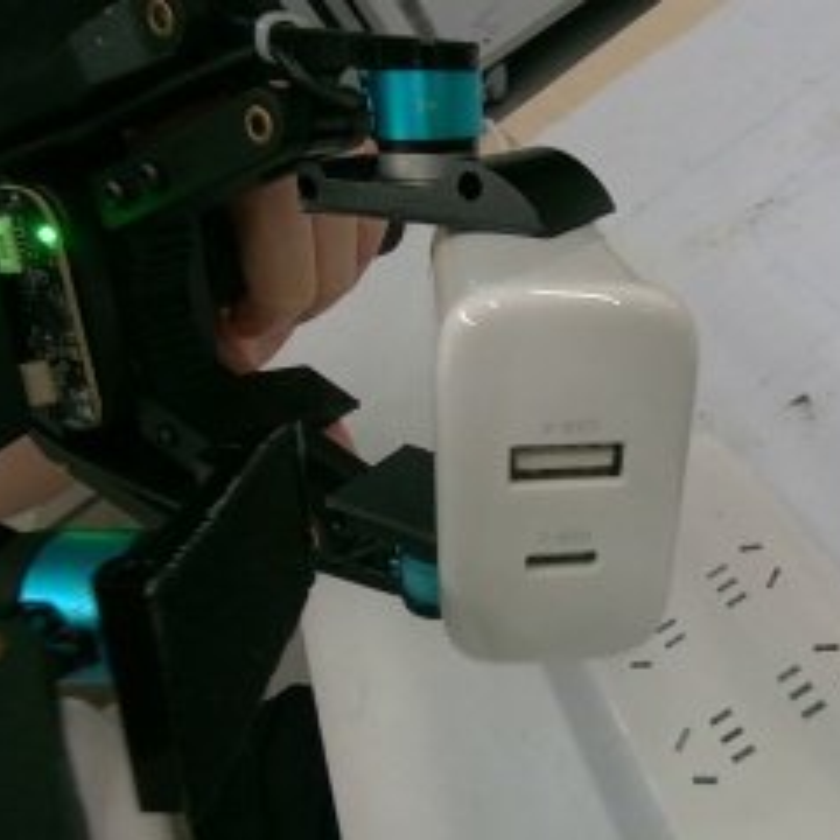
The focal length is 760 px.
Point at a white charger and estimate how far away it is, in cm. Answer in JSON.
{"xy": [565, 341], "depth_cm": 8.8}
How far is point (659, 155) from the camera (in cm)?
45.9
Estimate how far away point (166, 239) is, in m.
0.147
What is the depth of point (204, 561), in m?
0.072
